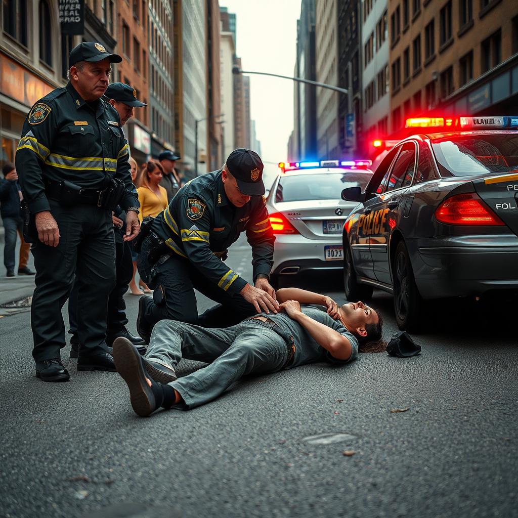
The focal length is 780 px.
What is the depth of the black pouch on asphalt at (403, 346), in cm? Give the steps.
Endpoints: (386, 347), (421, 347)
Real size ~ 23.4 cm
Apparent size = 421 - 386 = 35 px
Distance = focal length * real size / apparent size = 780 * 23.4 / 35 = 521.5 cm
